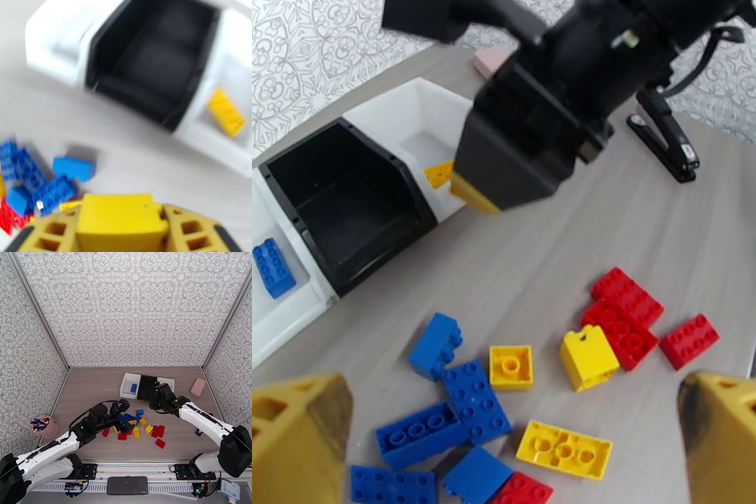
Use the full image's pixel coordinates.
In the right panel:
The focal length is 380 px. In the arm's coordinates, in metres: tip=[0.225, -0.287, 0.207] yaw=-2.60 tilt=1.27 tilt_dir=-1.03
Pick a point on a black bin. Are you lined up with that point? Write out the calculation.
Black bin: at (354, 200)
Spot straight below the gripper: (507, 468)
Gap right in the picture ≈ -0.176 m
Gap up in the picture ≈ 0.279 m
Picture right, in the arm's axes = (cos(yaw), sin(yaw)) = (cos(-2.60), sin(-2.60)) = (-0.857, -0.516)
Picture up, in the arm's axes = (-sin(yaw), cos(yaw)) = (0.516, -0.857)
Move = gap right × picture right + gap up × picture up = -0.176 × (-0.857, -0.516) + 0.279 × (0.516, -0.857) = (0.295, -0.148) m
New position = tip + move = (0.225, -0.287) + (0.295, -0.148) = (0.520, -0.435) m
Distance to move = √(0.295² + (-0.148)²) = 0.330 m
Lined up (within 0.02 m)? 0.330 ≥ 0.02, so no
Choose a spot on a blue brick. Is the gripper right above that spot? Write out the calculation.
Blue brick: at (272, 267)
Spot straight below the gripper: (507, 468)
Gap right in the picture ≈ -0.239 m
Gap up in the picture ≈ 0.165 m
Picture right, in the arm's axes = (cos(yaw), sin(yaw)) = (cos(-2.60), sin(-2.60)) = (-0.857, -0.516)
Picture up, in the arm's axes = (-sin(yaw), cos(yaw)) = (0.516, -0.857)
Move = gap right × picture right + gap up × picture up = -0.239 × (-0.857, -0.516) + 0.165 × (0.516, -0.857) = (0.290, -0.018) m
New position = tip + move = (0.225, -0.287) + (0.290, -0.018) = (0.515, -0.305) m
Distance to move = √(0.290² + (-0.018)²) = 0.291 m
Lined up (within 0.02 m)? 0.291 ≥ 0.02, so no
